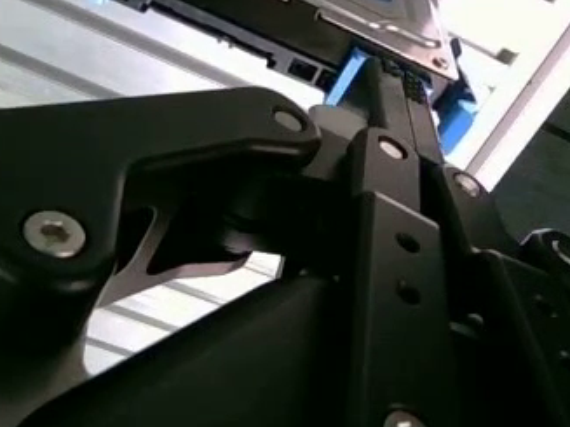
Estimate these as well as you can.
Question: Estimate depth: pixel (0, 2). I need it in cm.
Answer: 35.9cm

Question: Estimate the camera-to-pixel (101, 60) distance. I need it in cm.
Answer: 37.5cm

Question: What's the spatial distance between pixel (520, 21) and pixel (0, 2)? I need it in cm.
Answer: 27.0cm

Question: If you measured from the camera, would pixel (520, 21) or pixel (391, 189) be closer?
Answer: pixel (391, 189)

